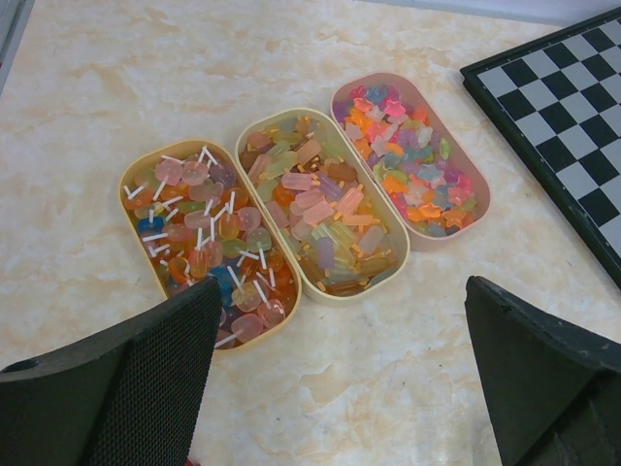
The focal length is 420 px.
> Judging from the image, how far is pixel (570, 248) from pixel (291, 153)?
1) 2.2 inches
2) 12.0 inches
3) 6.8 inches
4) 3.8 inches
2) 12.0 inches
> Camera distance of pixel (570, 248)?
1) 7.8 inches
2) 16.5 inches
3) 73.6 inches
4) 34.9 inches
2) 16.5 inches
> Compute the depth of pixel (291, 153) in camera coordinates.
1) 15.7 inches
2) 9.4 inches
1) 15.7 inches
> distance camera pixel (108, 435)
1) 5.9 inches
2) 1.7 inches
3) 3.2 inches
3) 3.2 inches
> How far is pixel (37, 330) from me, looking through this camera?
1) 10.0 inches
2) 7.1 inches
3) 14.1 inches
3) 14.1 inches
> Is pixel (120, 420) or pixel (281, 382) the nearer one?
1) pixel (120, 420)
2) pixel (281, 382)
1) pixel (120, 420)
